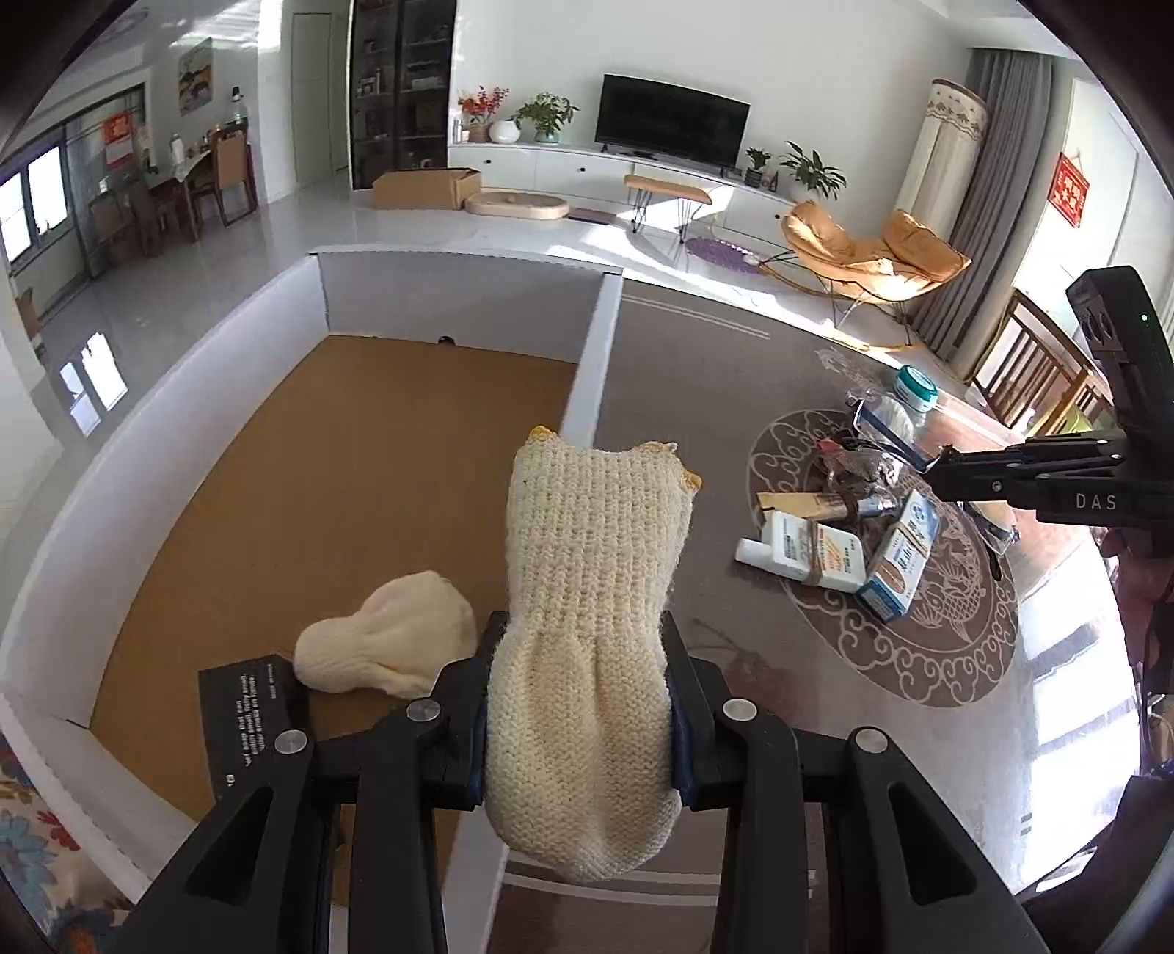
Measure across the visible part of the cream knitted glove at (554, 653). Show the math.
Actual span ≈ 3.7 cm
Edge pixels: (495, 650), (666, 660)
Span in the image = √((666 − 495)² + (660 − 650)²) = 171 px
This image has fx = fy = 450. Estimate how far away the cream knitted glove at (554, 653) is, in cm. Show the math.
Depth = focal length × actual span / span in the image = 450 × 3.7 / 171 = 9.7 cm
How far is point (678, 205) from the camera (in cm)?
235.6
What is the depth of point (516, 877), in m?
0.171
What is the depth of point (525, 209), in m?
2.316
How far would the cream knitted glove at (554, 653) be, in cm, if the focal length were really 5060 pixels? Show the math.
Depth = focal length × actual span / span in the image = 5060 × 3.7 / 171 = 109.5 cm
